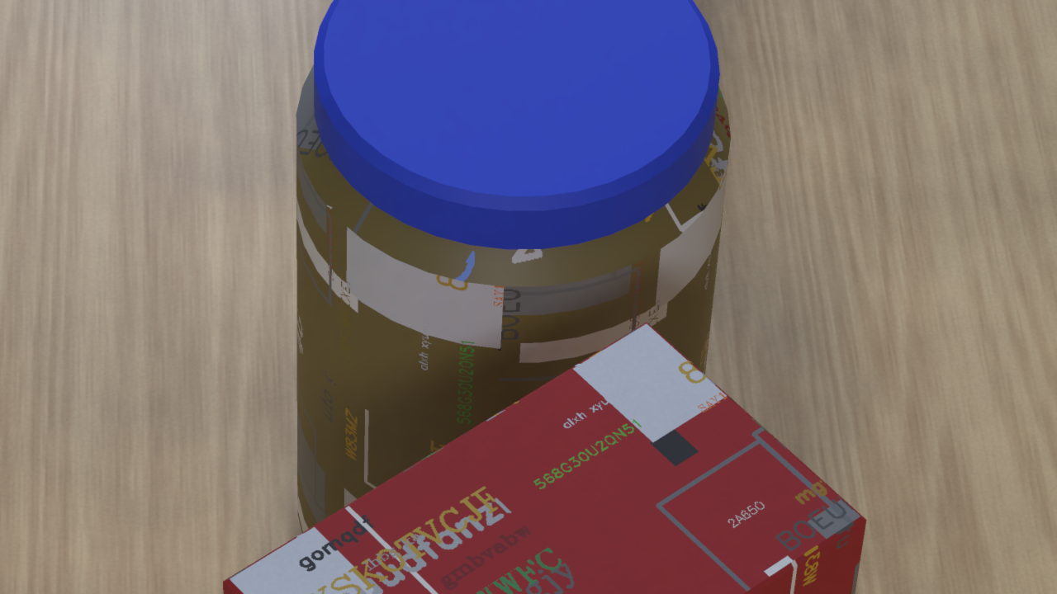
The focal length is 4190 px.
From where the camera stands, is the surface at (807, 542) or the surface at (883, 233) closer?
the surface at (807, 542)
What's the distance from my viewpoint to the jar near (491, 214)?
about 809 mm
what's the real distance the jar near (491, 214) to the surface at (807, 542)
about 116 mm
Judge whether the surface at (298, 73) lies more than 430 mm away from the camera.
yep
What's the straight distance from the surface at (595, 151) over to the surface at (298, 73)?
about 229 mm
